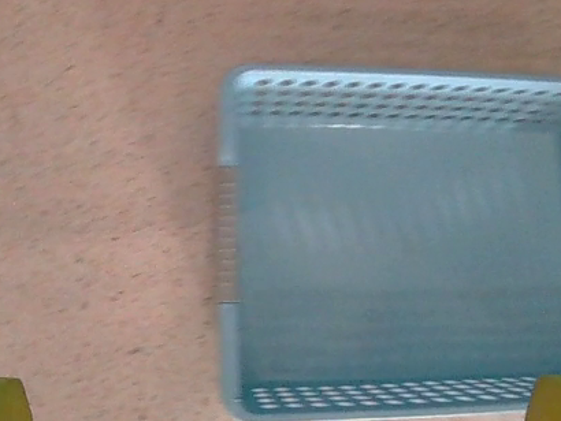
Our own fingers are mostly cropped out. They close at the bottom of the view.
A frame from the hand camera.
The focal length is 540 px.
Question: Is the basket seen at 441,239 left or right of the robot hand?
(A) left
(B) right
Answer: B

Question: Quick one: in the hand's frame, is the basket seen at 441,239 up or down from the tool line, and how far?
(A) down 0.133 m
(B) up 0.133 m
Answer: A

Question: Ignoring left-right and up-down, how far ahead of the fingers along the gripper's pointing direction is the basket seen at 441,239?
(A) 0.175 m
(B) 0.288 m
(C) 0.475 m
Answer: B

